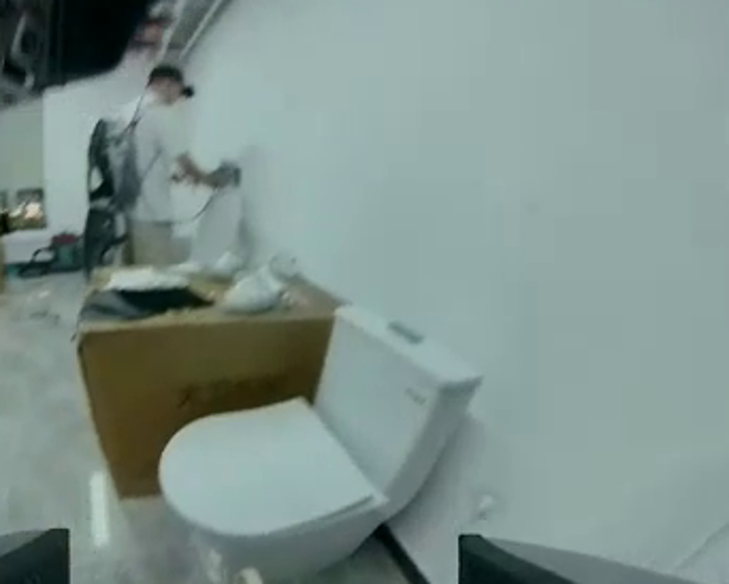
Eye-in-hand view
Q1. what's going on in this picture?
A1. a white toilet with its lid down sits next to a big cardboard box by a plain wall, while a person in a cap stands in the background.

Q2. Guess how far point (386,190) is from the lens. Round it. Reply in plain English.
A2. The camera is 97 centimeters from point (386,190).

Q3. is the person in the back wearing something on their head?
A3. yes, a dark cap

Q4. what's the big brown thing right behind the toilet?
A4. it's a large cardboard box with some stuff on top.

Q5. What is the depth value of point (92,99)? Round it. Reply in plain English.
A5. About 226 centimeters from the camera.

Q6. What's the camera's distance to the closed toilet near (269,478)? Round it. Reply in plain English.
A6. I'd say 56 centimeters.

